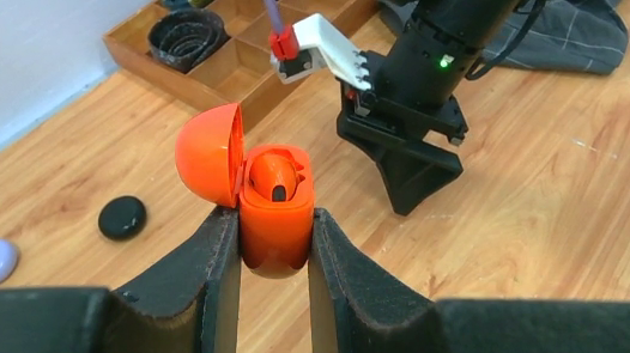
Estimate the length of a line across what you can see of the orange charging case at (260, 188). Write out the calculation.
Actual size ≈ 4.8 cm
Edge pixels: (203, 113), (308, 251)
Apparent size = √((308 − 203)² + (251 − 113)²) = 173 px
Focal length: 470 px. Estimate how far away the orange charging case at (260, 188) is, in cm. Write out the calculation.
Distance = focal length × actual size ÷ apparent size = 470 × 4.8 ÷ 173 = 13.0 cm
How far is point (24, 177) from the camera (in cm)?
55.0
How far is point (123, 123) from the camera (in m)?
0.584
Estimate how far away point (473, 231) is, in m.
0.414
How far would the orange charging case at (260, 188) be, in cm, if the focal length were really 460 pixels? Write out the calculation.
Distance = focal length × actual size ÷ apparent size = 460 × 4.8 ÷ 173 = 12.8 cm
